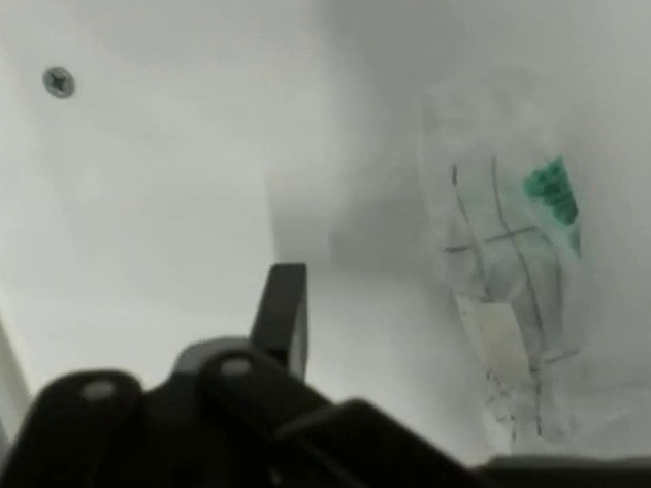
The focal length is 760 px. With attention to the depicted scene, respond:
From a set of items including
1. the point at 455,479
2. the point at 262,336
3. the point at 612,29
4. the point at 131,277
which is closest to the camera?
the point at 455,479

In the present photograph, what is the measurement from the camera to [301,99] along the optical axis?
180 mm

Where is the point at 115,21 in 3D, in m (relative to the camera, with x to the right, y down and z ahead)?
(-0.049, -0.052, 0.180)

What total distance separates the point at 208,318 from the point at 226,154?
52 millimetres

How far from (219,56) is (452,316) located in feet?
0.29

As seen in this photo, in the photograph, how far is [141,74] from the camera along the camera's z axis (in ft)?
0.61

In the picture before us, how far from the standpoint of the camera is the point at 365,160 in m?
0.18

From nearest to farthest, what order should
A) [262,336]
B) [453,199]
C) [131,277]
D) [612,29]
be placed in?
1. [262,336]
2. [612,29]
3. [453,199]
4. [131,277]

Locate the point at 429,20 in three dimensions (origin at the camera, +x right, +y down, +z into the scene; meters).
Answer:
(0.023, -0.049, 0.165)

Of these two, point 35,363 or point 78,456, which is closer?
point 78,456

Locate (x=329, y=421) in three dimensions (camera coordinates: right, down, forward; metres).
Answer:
(0.001, 0.022, 0.094)

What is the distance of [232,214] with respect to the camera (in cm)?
19.9

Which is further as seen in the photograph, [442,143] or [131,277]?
[131,277]

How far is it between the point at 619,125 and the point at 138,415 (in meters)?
0.12

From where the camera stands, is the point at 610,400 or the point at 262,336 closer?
the point at 262,336

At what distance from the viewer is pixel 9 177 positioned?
0.680ft

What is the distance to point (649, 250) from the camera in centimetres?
18.0

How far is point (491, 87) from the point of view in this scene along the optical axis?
170 millimetres

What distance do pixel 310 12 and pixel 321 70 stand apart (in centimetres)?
1.3

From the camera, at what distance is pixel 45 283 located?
223 millimetres

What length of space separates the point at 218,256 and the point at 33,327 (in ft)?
0.22

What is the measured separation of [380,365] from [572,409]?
0.06 meters

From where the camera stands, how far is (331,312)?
0.21 m
